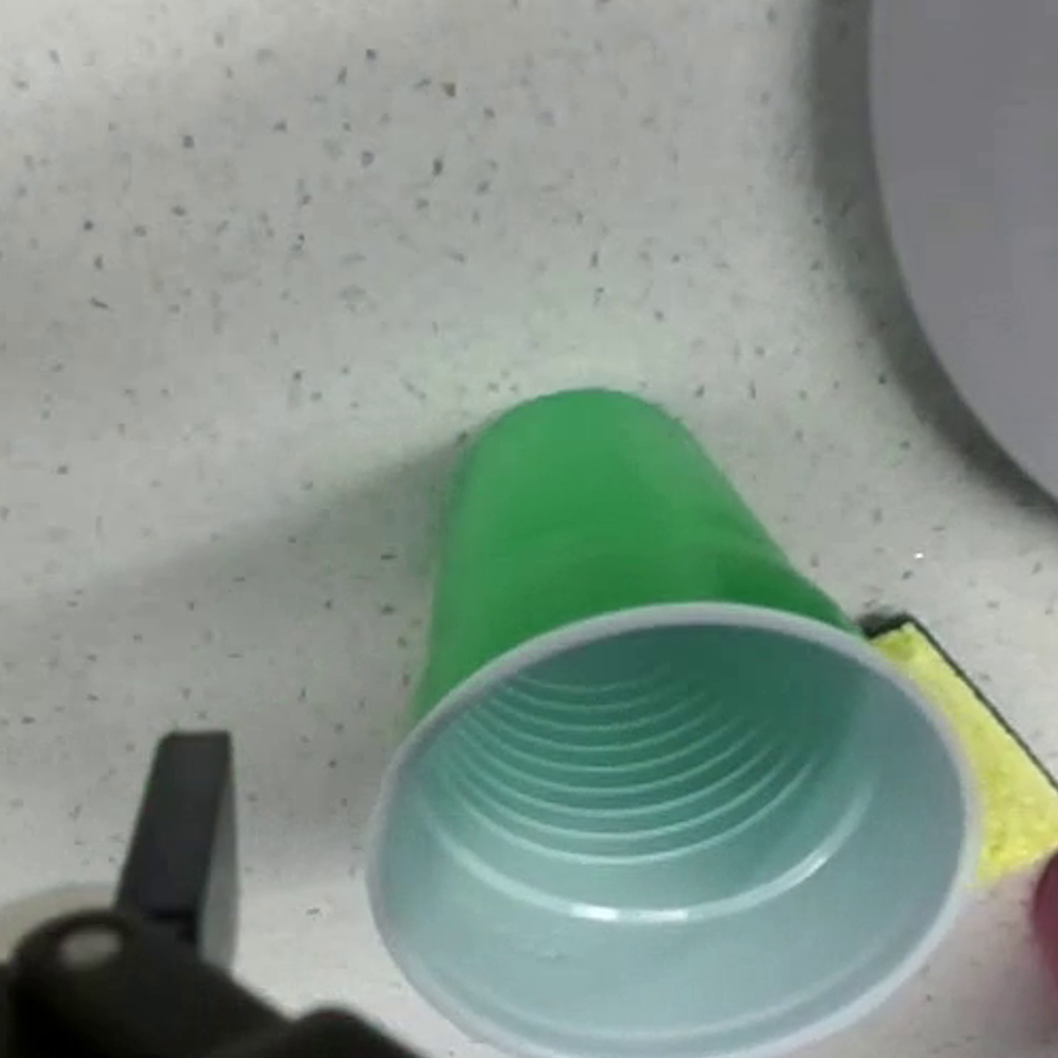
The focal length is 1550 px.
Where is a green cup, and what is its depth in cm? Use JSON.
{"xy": [673, 833], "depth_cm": 28.8}
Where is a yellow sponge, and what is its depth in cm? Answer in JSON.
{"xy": [1022, 801], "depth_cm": 35.1}
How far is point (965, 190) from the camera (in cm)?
29.2
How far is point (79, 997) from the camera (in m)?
0.106
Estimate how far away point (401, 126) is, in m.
0.295
